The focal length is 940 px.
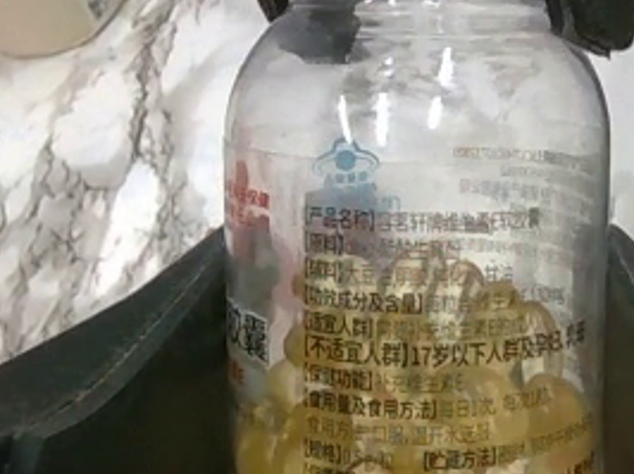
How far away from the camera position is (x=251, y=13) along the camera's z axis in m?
0.545

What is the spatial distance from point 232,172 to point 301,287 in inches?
0.73

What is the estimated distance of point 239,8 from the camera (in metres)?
0.548

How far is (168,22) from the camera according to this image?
1.816 feet

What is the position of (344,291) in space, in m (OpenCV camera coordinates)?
(0.003, 0.006, 0.105)

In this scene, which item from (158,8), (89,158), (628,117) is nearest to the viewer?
(628,117)

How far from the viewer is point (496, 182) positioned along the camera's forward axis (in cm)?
10.2

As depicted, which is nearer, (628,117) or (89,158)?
(628,117)

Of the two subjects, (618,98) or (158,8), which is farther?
(158,8)

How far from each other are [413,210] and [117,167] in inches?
16.53

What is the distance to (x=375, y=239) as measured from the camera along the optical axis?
0.103 metres

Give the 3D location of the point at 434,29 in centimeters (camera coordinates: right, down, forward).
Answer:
(1.3, -2.3, 10.2)

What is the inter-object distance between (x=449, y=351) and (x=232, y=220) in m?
0.032

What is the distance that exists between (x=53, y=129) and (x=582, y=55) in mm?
452

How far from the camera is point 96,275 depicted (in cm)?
47.3

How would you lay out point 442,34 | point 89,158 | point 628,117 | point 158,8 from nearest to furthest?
1. point 442,34
2. point 628,117
3. point 89,158
4. point 158,8

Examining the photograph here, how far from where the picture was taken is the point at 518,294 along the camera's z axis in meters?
0.105

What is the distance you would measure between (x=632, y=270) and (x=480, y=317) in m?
0.026

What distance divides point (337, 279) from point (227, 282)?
0.075 ft

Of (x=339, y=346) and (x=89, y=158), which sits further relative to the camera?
(x=89, y=158)

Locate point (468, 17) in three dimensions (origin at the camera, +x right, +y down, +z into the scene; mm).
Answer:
(17, -25, 102)

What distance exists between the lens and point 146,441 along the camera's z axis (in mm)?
101

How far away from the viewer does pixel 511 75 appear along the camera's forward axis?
103mm
